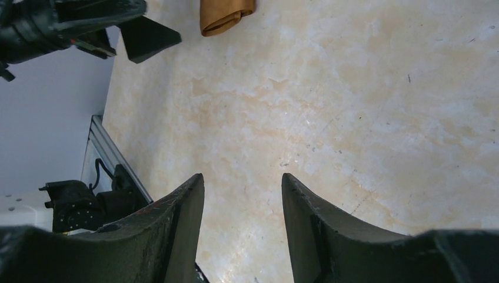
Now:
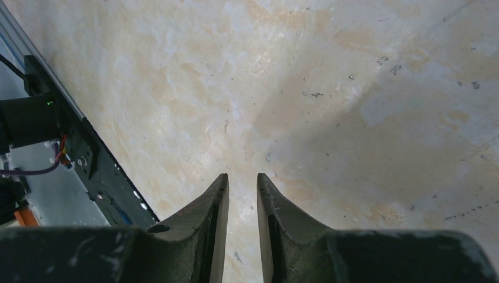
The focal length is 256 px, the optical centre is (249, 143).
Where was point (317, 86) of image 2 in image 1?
[285, 161]
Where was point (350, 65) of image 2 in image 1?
[296, 150]
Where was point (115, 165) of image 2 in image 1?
hidden
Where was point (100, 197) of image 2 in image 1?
hidden
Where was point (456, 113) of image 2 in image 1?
[337, 164]
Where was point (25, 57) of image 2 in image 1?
[116, 165]
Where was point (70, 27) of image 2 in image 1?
[153, 145]
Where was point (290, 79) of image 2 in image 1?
[273, 159]
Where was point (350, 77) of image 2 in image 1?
[297, 154]
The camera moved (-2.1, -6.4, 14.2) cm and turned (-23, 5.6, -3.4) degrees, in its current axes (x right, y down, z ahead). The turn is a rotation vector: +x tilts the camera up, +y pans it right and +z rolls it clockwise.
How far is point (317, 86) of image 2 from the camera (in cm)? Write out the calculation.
Same point in image 1: (285, 161)
Lens distortion: small
Corrected for the turn = (285, 161) rotated by (23, -5.6, 3.4) degrees = (263, 57)
Disparity in x = 263 - 317 = -54 px
Pixels from centre = 263 - 249 = 14 px
Depth = (focal length × move right - pixels from centre × move ahead) / disparity = (256 × (-2.1) - 14 × 14.2) / (-54) = (-537.6 - 198.8) / (-54) = -736.4 / (-54) = 13.6 cm
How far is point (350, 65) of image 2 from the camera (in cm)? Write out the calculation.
Same point in image 1: (296, 150)
Lens distortion: small
Corrected for the turn = (296, 150) rotated by (23, -5.6, 3.4) degrees = (275, 45)
Disparity in x = 275 - 350 = -75 px
Pixels from centre = 275 - 249 = 26 px
Depth = (focal length × move right - pixels from centre × move ahead) / disparity = (256 × (-2.1) - 26 × 14.2) / (-75) = (-537.6 - 369.2) / (-75) = -906.8 / (-75) = 12.1 cm
